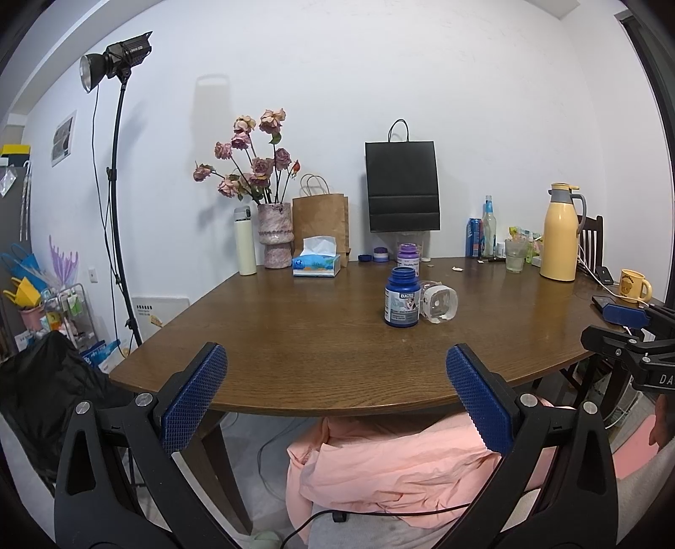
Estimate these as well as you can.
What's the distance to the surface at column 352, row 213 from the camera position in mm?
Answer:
999 mm.
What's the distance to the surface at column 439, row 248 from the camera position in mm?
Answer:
1024 mm.
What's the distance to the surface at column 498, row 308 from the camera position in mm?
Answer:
475 mm.
